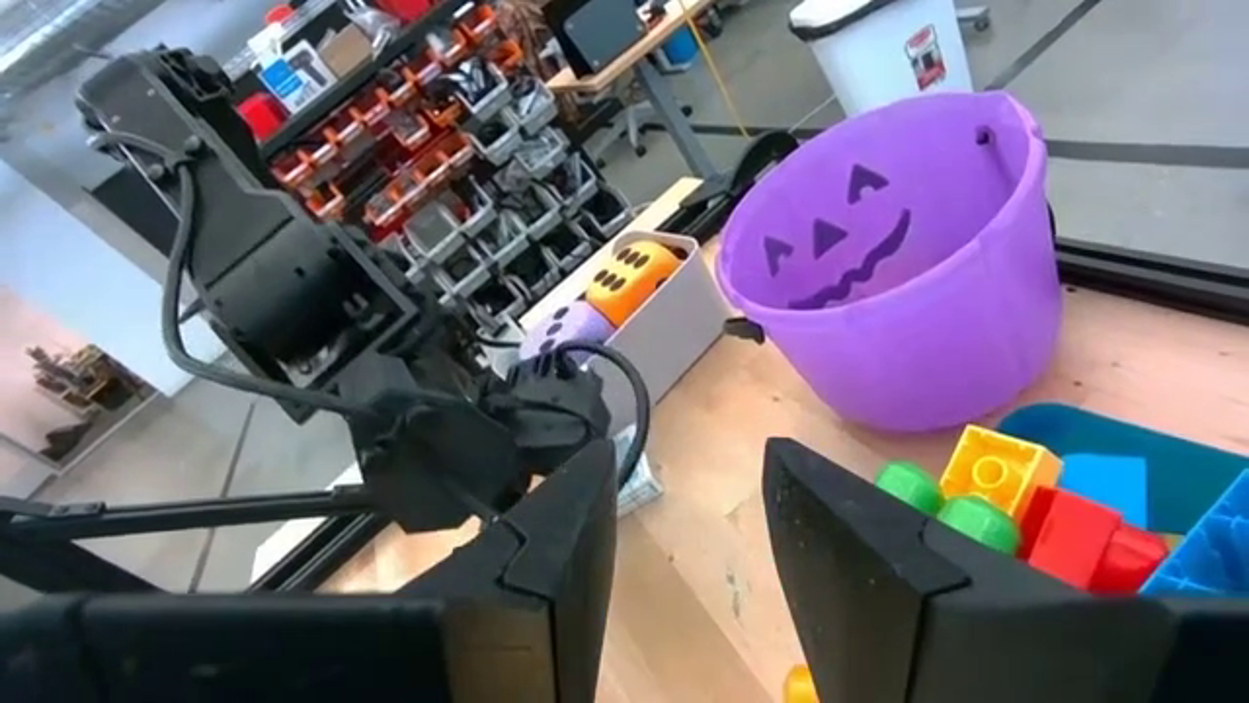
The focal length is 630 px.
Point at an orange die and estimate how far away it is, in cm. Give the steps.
Position in the image: (644, 264)
Edge pixels: (599, 309), (662, 246)
Apparent size = √((662 − 599)² + (309 − 246)²) = 89 px
True size ≈ 7.9 cm
Depth = focal length × true size / apparent size = 630 × 7.9 / 89 = 55.9 cm
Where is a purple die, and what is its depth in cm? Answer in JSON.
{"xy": [574, 323], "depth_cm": 55.3}
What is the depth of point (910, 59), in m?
1.912
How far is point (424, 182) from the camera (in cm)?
211.9
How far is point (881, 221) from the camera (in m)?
0.437
